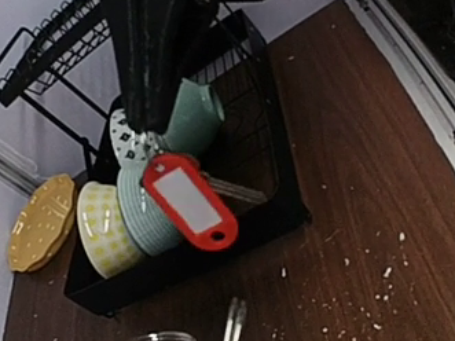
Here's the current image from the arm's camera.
Prompt: Width of the red-tagged key please. Answer in inches.
Response: 0.8 in

Prompt: Between the red-tagged key and the black dish rack located at [250, 151], which is further from where the shot was taken?
Response: the black dish rack

Prompt: How long is the red-tagged key in reality (inches)?
Response: 1.8 in

